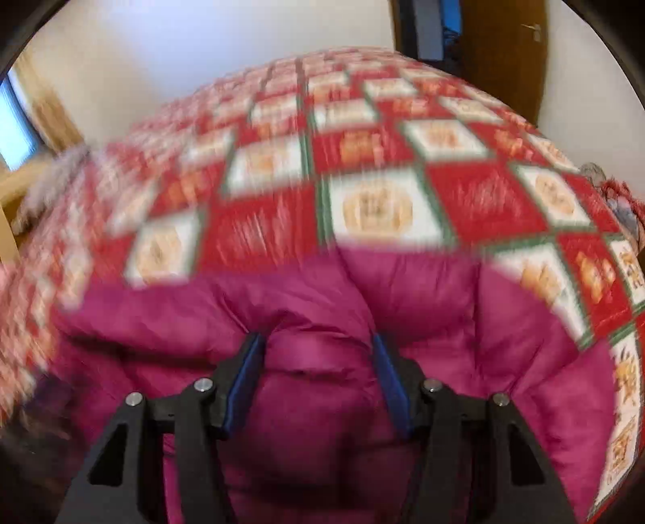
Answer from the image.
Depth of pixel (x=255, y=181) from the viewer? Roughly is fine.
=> around 21 centimetres
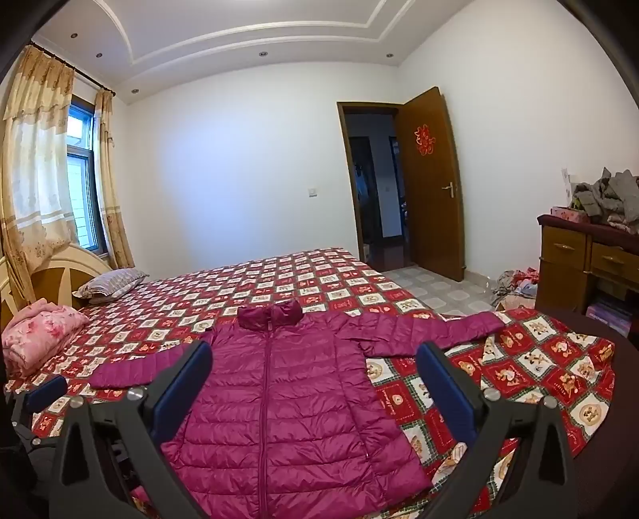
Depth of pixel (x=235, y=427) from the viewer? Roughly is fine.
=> around 22 centimetres
